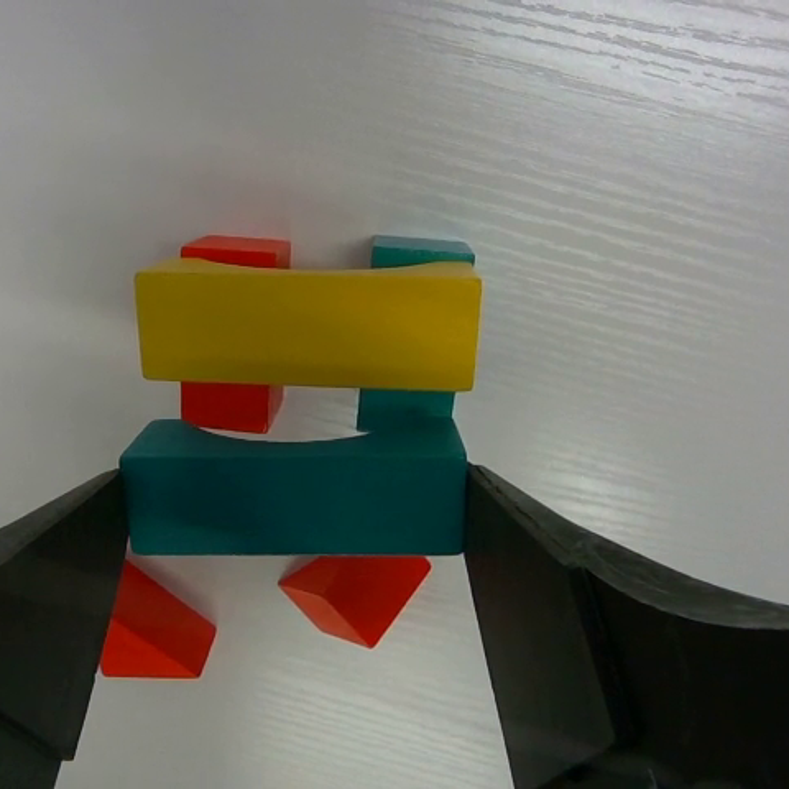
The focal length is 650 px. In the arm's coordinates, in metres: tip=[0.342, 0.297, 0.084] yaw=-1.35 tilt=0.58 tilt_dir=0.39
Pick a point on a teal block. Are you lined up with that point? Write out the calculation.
Teal block: pixel (382, 492)
Spot straight below the gripper: (294, 483)
Gap right in the picture ≈ 0.020 m
Gap up in the picture ≈ 0.000 m
Picture right, in the arm's axes = (cos(yaw), sin(yaw)) = (cos(-1.35), sin(-1.35)) = (0.219, -0.976)
Picture up, in the arm's axes = (-sin(yaw), cos(yaw)) = (0.976, 0.219)
Move = gap right × picture right + gap up × picture up = 0.020 × (0.219, -0.976) + 0.000 × (0.976, 0.219) = (0.004, -0.020) m
Goal = tip + move = (0.342, 0.297) + (0.004, -0.020) = (0.346, 0.277) m
Length of the move = √(0.004² + (-0.020)²) = 0.02040 m
Lined up (within 0.02 m)? 0.02040 ≥ 0.02, so no
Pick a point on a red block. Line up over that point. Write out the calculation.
Red block: pixel (352, 595)
Spot straight below the gripper: (294, 483)
Gap right in the picture ≈ 0.011 m
Gap up in the picture ≈ -0.057 m
Picture right, in the arm's axes = (cos(yaw), sin(yaw)) = (cos(-1.35), sin(-1.35)) = (0.219, -0.976)
Picture up, in the arm's axes = (-sin(yaw), cos(yaw)) = (0.976, 0.219)
Move = gap right × picture right + gap up × picture up = 0.011 × (0.219, -0.976) + (-0.057) × (0.976, 0.219) = (-0.053, -0.023) m
Goal = tip + move = (0.342, 0.297) + (-0.053, -0.023) = (0.289, 0.274) m
Length of the move = √((-0.053)² + (-0.023)²) = 0.058 m
Lined up to begin with (within 0.02 m)? 0.058 ≥ 0.02, so no
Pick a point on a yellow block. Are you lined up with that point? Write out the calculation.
Yellow block: pixel (217, 324)
Spot straight below the gripper: (294, 483)
Gap right in the picture ≈ -0.017 m
Gap up in the picture ≈ 0.036 m
Picture right, in the arm's axes = (cos(yaw), sin(yaw)) = (cos(-1.35), sin(-1.35)) = (0.219, -0.976)
Picture up, in the arm's axes = (-sin(yaw), cos(yaw)) = (0.976, 0.219)
Move = gap right × picture right + gap up × picture up = -0.017 × (0.219, -0.976) + 0.036 × (0.976, 0.219) = (0.031, 0.024) m
Goal = tip + move = (0.342, 0.297) + (0.031, 0.024) = (0.373, 0.321) m
Length of the move = √(0.031² + 0.024²) = 0.039 m
Lined up (within 0.02 m)? 0.039 ≥ 0.02, so no
